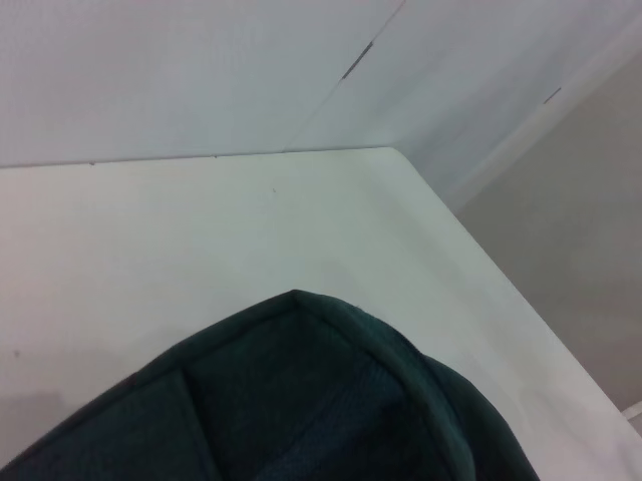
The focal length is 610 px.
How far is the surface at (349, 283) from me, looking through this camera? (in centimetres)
The camera is separated from the surface at (349, 283) by 57.6cm.

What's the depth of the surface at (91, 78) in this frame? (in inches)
Measured from the camera, the surface at (91, 78) is 14.6in away.

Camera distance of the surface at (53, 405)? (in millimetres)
In camera coordinates, the surface at (53, 405) has a depth of 325mm.

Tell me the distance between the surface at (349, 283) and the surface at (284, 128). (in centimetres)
The segment joining the surface at (349, 283) and the surface at (284, 128) has a length of 16.1cm.

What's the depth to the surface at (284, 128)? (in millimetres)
The estimated depth of the surface at (284, 128) from the camera is 589mm.

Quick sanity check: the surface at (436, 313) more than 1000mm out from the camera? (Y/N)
N

